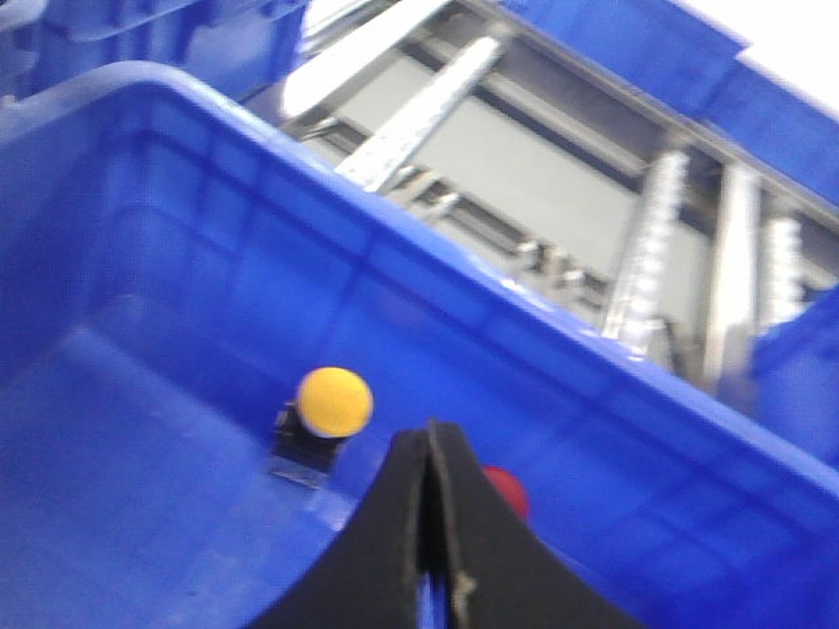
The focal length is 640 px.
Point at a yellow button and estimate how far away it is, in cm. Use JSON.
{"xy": [333, 396], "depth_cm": 32.1}
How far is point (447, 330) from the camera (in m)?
0.32
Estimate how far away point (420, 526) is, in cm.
8.7
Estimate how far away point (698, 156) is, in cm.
83.3
